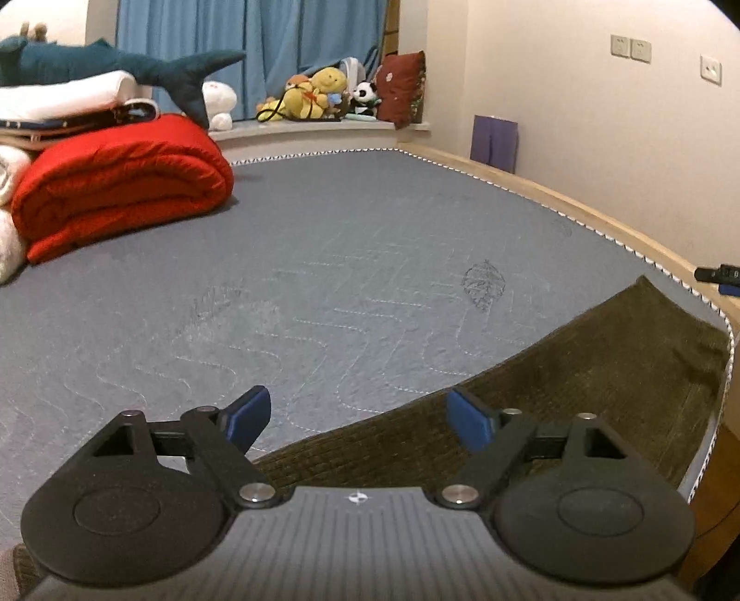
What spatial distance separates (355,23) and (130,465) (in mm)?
2396

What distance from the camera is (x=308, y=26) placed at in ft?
4.99

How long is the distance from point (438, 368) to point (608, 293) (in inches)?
15.87

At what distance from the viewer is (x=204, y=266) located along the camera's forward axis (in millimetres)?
550

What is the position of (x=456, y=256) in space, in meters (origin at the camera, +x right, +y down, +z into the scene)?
(0.169, -0.097, 0.600)

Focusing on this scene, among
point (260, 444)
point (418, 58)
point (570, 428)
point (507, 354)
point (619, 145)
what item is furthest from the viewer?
point (418, 58)

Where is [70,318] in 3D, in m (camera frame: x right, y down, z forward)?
(-0.474, 0.013, 0.410)

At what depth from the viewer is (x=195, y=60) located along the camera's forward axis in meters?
0.66

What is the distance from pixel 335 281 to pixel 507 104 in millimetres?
1358

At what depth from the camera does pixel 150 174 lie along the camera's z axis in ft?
2.05

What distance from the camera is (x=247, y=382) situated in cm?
34.2

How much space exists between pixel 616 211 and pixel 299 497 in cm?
138.9

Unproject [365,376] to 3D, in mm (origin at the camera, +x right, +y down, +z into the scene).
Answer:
(3, 69, 358)

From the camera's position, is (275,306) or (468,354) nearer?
(468,354)

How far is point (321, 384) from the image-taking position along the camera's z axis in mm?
347

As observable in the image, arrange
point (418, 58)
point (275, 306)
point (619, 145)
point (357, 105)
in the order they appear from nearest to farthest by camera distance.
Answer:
1. point (275, 306)
2. point (619, 145)
3. point (418, 58)
4. point (357, 105)

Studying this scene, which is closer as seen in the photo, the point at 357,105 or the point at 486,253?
the point at 486,253

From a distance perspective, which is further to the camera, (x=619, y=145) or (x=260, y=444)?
(x=619, y=145)

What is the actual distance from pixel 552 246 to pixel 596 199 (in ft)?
2.22

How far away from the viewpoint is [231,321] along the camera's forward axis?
42.6cm

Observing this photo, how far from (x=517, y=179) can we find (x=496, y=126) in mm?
394

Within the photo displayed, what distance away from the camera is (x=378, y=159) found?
51.36 inches

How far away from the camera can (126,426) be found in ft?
0.26
